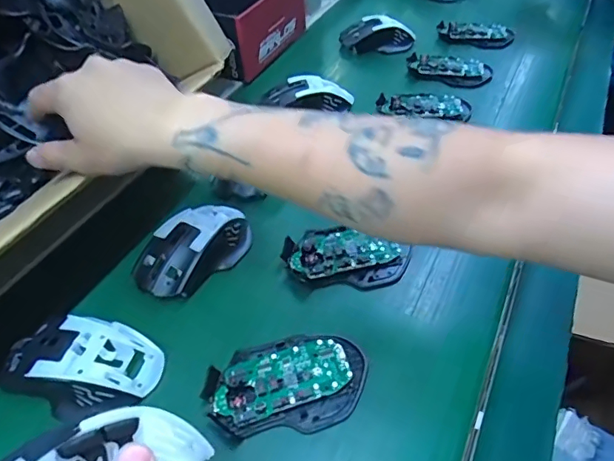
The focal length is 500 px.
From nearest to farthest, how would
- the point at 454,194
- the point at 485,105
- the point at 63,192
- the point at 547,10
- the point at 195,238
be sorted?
the point at 454,194 → the point at 63,192 → the point at 195,238 → the point at 485,105 → the point at 547,10

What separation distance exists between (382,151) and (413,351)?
0.215 m

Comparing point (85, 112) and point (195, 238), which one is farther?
point (195, 238)

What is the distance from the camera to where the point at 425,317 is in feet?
1.446

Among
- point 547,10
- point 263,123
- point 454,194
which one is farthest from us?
point 547,10

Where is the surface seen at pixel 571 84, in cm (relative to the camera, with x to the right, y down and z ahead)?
(38.5, -21.2, 69.4)

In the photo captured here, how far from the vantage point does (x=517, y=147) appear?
0.289m

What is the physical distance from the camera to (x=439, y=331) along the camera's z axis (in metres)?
0.439

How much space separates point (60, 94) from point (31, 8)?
0.522ft

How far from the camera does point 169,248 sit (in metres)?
0.436

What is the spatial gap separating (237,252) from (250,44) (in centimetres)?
32.1

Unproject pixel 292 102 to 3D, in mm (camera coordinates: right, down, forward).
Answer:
(-16, -155, 605)

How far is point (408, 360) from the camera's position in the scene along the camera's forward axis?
0.444 m

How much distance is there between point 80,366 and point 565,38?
32.05 inches

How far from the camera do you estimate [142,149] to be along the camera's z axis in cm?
34.8

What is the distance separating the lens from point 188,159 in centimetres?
34.3

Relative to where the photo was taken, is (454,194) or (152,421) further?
(454,194)

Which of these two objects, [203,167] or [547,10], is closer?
[203,167]

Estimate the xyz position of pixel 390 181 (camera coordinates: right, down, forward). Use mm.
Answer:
(52, -30, 304)

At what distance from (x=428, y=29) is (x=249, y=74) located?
30.5cm

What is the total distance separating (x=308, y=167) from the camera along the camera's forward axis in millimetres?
324

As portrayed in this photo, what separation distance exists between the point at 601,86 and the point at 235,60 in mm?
516

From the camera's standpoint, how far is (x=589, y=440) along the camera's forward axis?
44.7 cm
